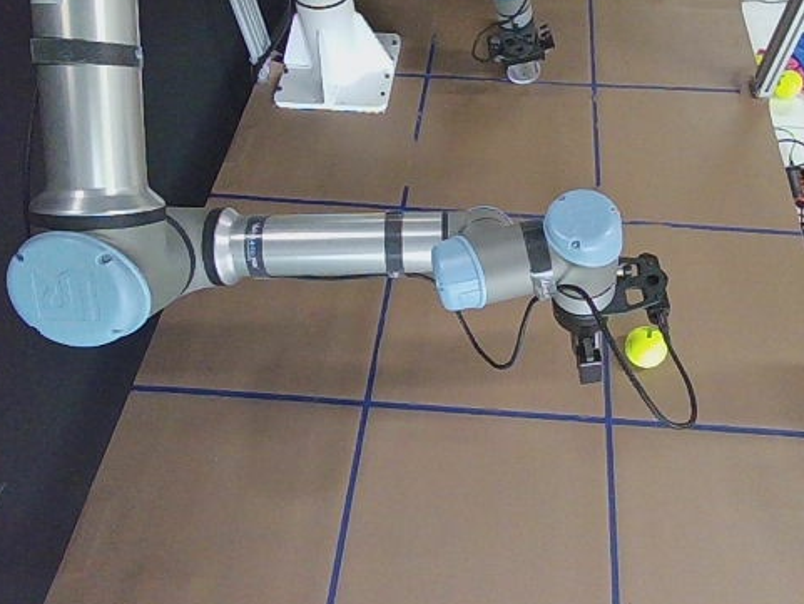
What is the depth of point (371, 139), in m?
1.359
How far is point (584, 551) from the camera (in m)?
0.894
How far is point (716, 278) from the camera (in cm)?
116.0
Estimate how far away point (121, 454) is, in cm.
97.4
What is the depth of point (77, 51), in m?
0.548
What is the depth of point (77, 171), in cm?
56.7
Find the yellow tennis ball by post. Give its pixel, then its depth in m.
(789, 82), 1.546 m
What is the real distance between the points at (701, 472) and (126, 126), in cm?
90.5
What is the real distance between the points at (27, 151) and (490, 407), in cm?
71.7
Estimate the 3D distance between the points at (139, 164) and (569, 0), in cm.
131.1
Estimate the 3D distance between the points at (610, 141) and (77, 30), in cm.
103.4
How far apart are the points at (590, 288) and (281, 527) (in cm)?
61.9
